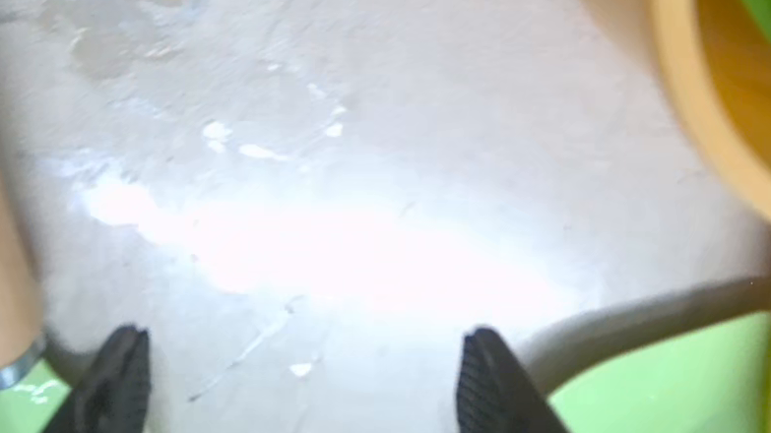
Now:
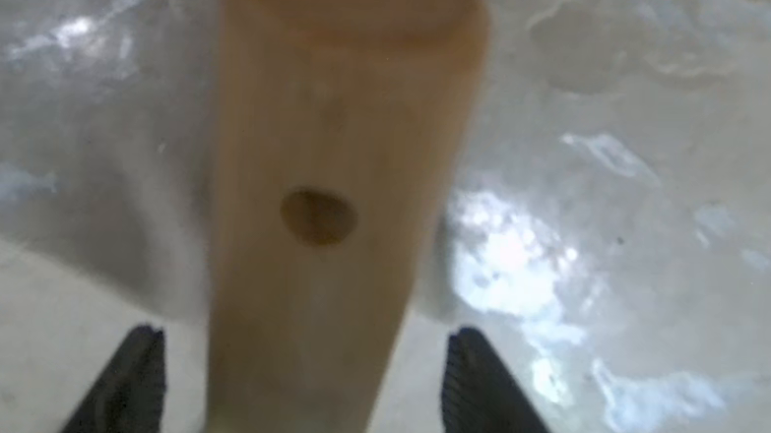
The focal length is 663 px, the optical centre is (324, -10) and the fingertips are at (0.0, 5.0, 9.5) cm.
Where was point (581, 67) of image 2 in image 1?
[106, 64]
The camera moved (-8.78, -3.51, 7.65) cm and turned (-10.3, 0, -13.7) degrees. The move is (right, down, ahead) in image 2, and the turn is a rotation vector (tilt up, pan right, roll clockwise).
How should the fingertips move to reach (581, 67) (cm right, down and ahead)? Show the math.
Match in image 1: (106, 64)
Lens distortion: small
With the camera's turn undone = (106, 64) rotated by (10.3, 0, 13.7) degrees = (108, -108)
Disparity in x = 108 - 581 = -473 px
Pixels from centre = 108 - 324 = -216 px
Depth = (focal length * move right - pixels from centre * move ahead) / disparity = (663 * (-8.78) - (-216) * 7.65) / (-473) = (-5821.14 - (-1652.4)) / (-473) = -4168.74 / (-473) = 8.8 cm
Right of the camera = (x - centre x) * depth / focal length = (581 - 324) * 8.8 / 663 = 3.4 cm
Down from the camera = (y - centre y) * depth / focal length = (67 - (-10)) * 8.8 / 663 = 1.0 cm
Offset = (right, down, depth) - fingertips = (3.4, 1.0, 8.8) - (0.0, 5.0, 9.5) = (3.4, -4.0, -0.7) cm
Between the fingers? no
